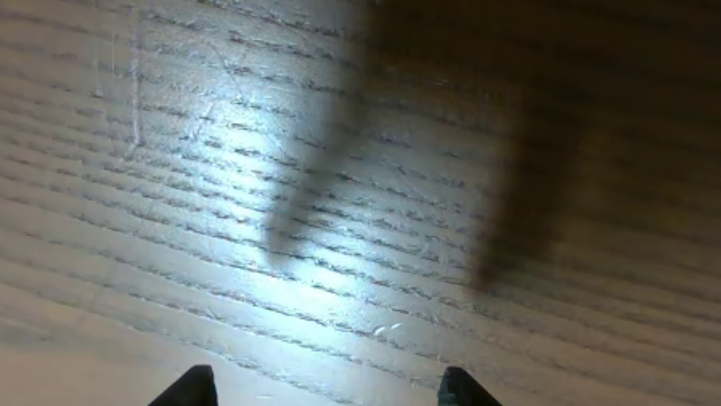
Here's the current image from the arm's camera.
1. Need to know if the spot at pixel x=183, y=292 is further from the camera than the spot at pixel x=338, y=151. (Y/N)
Y
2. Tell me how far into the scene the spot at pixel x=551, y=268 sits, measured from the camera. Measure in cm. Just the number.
10.3
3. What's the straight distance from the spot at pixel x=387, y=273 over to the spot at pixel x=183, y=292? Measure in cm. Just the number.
4.8
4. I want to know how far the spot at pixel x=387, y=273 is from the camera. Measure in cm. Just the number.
10.8
